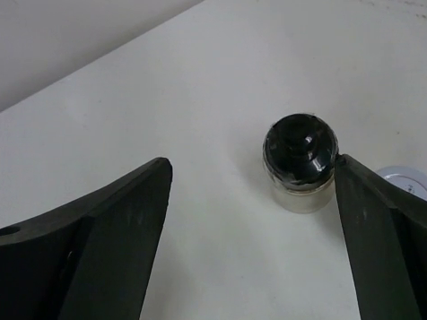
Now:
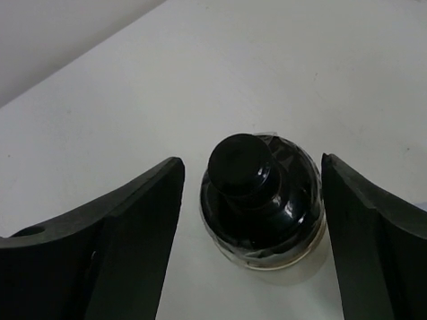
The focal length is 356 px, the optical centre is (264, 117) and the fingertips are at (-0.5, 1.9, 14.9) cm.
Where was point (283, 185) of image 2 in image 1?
[316, 146]
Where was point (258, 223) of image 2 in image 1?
[297, 165]
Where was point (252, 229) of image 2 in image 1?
[294, 168]
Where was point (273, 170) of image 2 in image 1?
[314, 138]
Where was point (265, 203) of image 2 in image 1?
[303, 155]
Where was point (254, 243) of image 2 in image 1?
[293, 178]
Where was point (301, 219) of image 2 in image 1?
[323, 167]
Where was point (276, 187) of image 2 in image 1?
[312, 147]
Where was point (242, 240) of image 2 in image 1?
[289, 173]
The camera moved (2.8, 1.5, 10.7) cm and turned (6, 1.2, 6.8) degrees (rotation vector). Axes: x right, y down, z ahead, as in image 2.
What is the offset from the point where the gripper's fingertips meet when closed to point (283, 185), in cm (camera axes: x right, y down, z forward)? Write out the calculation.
Match in image 1: (316, 146)
Lens distortion: small
With the camera's turn undone = (316, 146) rotated by (-6, -1.2, -6.8) degrees = (314, 178)
Shift in x = 314 - 283 = 31 px
Pixels from centre = 314 - 264 = 50 px
Depth = (focal length * move right - pixels from centre * move ahead) / shift = (356 * 2.8 - 50 * 10.7) / 31 = (996.8 - 535) / 31 = 461.8 / 31 = 14.9 cm
Right of the camera = (x - centre x) * depth / focal length = (283 - 264) * 14.9 / 356 = 0.8 cm
Down from the camera = (y - centre y) * depth / focal length = (185 - 117) * 14.9 / 356 = 2.8 cm
Offset = (right, down, depth) - fingertips = (0.8, 2.8, 14.9) - (-0.5, 1.9, 14.9) = (1.3, 0.9, 0.0) cm
Between the fingers? yes
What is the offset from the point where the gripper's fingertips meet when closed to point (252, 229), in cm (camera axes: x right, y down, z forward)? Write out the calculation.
Match in image 1: (294, 168)
Lens distortion: small
With the camera's turn undone = (294, 168) rotated by (-6, -1.2, -6.8) degrees = (295, 203)
Shift in x = 295 - 252 = 43 px
Pixels from centre = 295 - 264 = 31 px
Depth = (focal length * move right - pixels from centre * move ahead) / shift = (356 * 2.8 - 31 * 10.7) / 43 = (996.8 - 331.7) / 43 = 665.1 / 43 = 15.5 cm
Right of the camera = (x - centre x) * depth / focal length = (252 - 264) * 15.5 / 356 = -0.5 cm
Down from the camera = (y - centre y) * depth / focal length = (229 - 117) * 15.5 / 356 = 4.9 cm
Offset = (right, down, depth) - fingertips = (-0.5, 4.9, 15.5) - (-0.5, 1.9, 14.9) = (0.0, 3.0, 0.6) cm
Between the fingers? no
